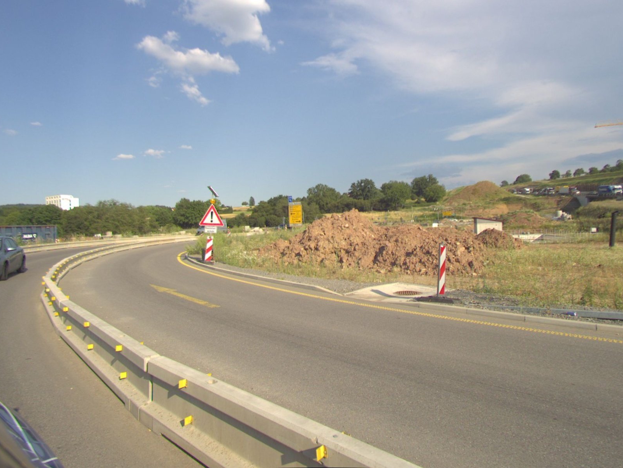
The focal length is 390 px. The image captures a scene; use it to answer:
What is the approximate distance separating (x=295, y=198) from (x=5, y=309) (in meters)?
47.6

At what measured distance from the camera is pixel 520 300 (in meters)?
7.54

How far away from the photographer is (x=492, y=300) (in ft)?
25.7

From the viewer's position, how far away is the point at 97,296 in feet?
32.7

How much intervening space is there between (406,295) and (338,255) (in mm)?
9943

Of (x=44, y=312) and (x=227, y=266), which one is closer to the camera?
(x=44, y=312)

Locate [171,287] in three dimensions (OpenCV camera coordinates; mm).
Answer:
(-4032, 1505, 11369)

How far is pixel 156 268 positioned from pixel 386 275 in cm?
1008

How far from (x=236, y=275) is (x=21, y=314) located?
268 inches

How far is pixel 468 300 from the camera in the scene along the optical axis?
8.10 m

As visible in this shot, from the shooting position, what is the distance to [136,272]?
52.5 feet

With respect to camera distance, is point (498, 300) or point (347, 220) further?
point (347, 220)

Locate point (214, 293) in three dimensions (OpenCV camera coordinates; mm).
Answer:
(-2468, 1491, 10060)

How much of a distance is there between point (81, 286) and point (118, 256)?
49.5 ft

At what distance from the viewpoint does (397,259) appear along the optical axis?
16.5 metres

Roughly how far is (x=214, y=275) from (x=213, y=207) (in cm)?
582

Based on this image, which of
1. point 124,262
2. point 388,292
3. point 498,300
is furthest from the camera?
point 124,262

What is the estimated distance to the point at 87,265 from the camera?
1987cm

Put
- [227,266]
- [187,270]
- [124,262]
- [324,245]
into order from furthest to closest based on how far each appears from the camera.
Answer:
[124,262], [324,245], [227,266], [187,270]

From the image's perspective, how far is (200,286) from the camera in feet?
38.7

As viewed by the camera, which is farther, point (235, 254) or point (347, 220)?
point (347, 220)

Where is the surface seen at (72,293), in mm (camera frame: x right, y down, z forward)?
(-6328, 1519, 10556)

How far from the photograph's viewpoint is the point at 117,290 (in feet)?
36.0
